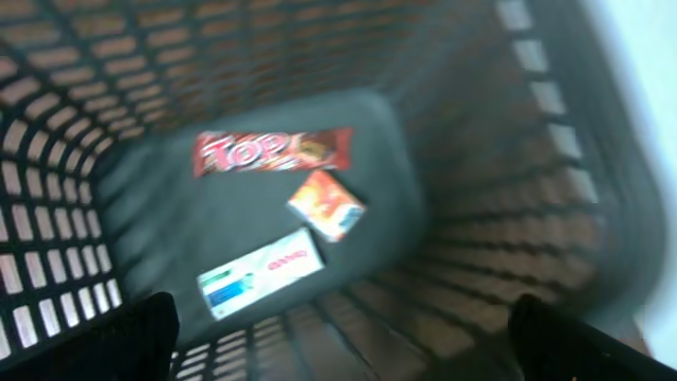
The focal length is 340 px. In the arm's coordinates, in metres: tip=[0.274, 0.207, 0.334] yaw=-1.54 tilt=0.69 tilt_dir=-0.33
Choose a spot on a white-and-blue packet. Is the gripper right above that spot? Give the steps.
White-and-blue packet: at (259, 276)
Where the gripper would land: (264, 267)
Offset right in the image ≈ -0.004 m
Offset up in the image ≈ -0.010 m
Image right, in the arm's axes = (cos(yaw), sin(yaw)) = (cos(-1.54), sin(-1.54)) = (0.031, -1.000)
Image up, in the arm's axes = (-sin(yaw), cos(yaw)) = (1.000, 0.031)
Move = offset right × image right + offset up × image up = -0.004 × (0.031, -1.000) + (-0.010) × (1.000, 0.031) = (-0.010, 0.004) m
Target = tip + move = (0.274, 0.207) + (-0.010, 0.004) = (0.264, 0.211) m
Length of the move = √((-0.010)² + 0.004²) = 0.011 m
Lined up (within 0.02 m)? 0.011 < 0.02, so yes
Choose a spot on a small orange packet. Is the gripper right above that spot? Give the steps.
Small orange packet: at (325, 206)
Where the gripper would land: (264, 267)
Offset right in the image ≈ 0.064 m
Offset up in the image ≈ 0.069 m
Image right, in the arm's axes = (cos(yaw), sin(yaw)) = (cos(-1.54), sin(-1.54)) = (0.031, -1.000)
Image up, in the arm's axes = (-sin(yaw), cos(yaw)) = (1.000, 0.031)
Move = offset right × image right + offset up × image up = 0.064 × (0.031, -1.000) + 0.069 × (1.000, 0.031) = (0.071, -0.062) m
Target = tip + move = (0.274, 0.207) + (0.071, -0.062) = (0.345, 0.145) m
Length of the move = √(0.071² + (-0.062)²) = 0.094 m
Lined up (within 0.02 m)? 0.094 ≥ 0.02, so no
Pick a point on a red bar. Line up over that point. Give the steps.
Red bar: at (273, 151)
Where the gripper would land: (264, 267)
Offset right in the image ≈ 0.004 m
Offset up in the image ≈ 0.131 m
Image right, in the arm's axes = (cos(yaw), sin(yaw)) = (cos(-1.54), sin(-1.54)) = (0.031, -1.000)
Image up, in the arm's axes = (-sin(yaw), cos(yaw)) = (1.000, 0.031)
Move = offset right × image right + offset up × image up = 0.004 × (0.031, -1.000) + 0.131 × (1.000, 0.031) = (0.131, 0.000) m
Target = tip + move = (0.274, 0.207) + (0.131, 0.000) = (0.405, 0.207) m
Length of the move = √(0.131² + 0.000²) = 0.131 m
Lined up before the move (within 0.02 m)? 0.131 ≥ 0.02, so no
